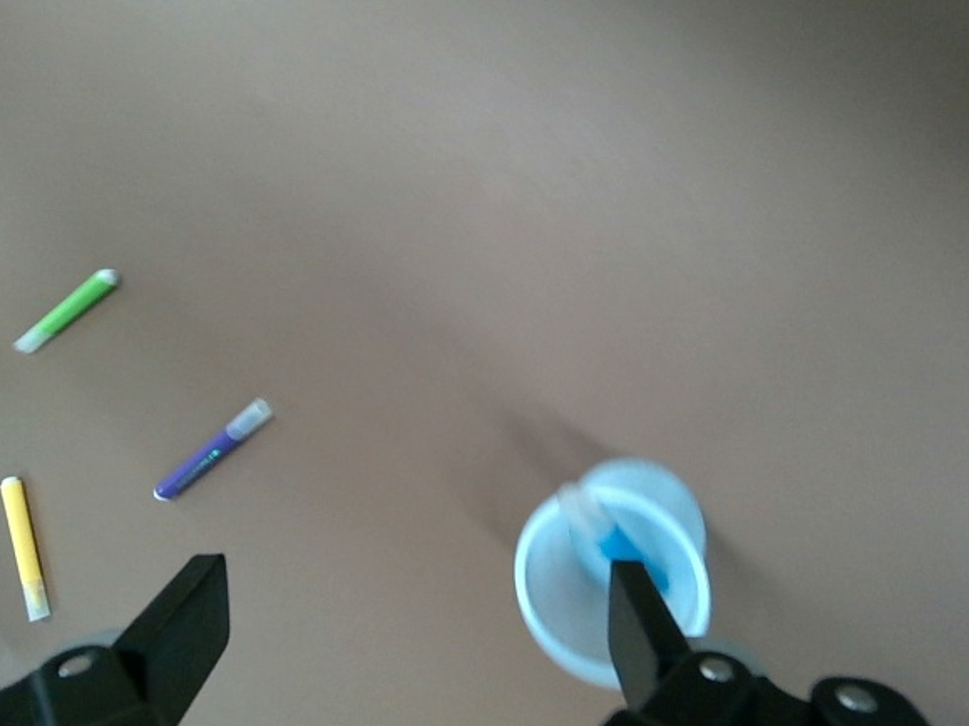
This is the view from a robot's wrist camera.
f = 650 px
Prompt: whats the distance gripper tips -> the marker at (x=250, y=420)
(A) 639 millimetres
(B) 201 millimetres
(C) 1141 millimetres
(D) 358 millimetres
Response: D

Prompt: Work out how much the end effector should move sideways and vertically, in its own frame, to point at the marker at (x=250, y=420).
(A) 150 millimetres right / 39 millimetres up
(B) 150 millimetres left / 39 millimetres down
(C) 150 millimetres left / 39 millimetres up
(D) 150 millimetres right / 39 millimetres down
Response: B

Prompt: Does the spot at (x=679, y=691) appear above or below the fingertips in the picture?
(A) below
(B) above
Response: A

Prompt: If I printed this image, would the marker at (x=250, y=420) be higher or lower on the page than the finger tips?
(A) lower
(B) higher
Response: B

